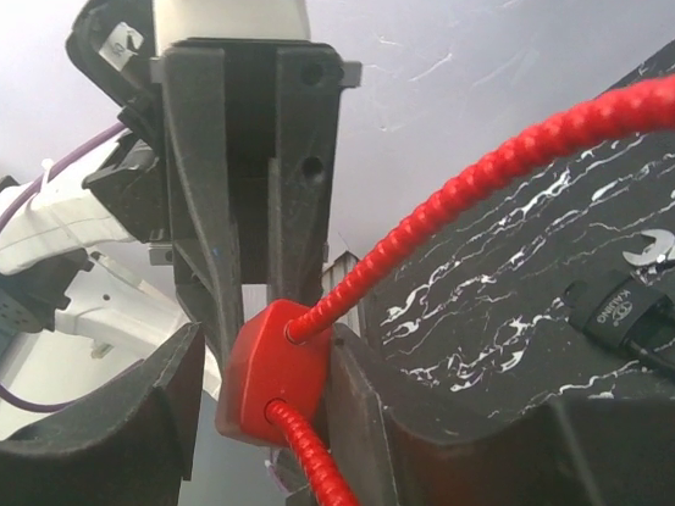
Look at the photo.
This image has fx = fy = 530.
What's the camera depth reading for the black padlock located at (643, 324)? I need it in inches. A rough figure will do.
Around 16 inches.
How far does the camera sit from pixel (234, 84)? I need it in inches. A rough figure will do.
Around 7 inches.
How far away does pixel (441, 32) sit from the point where this was shot? I need it in inches. A rough figure will do.
Around 26 inches.
What depth would a depth sensor at the camera report for pixel (258, 322)? I need it in inches. A rough figure will do.
Around 5 inches.
Which of pixel (552, 293) and pixel (618, 302) is at the greater distance from the camera?
Pixel (552, 293).
How far is pixel (34, 64) from where the picture was taken? I need it in inches. A rough figure will do.
Around 25 inches.
please estimate depth for pixel (408, 204)
I need it in inches. A rough figure will do.
Around 31 inches.
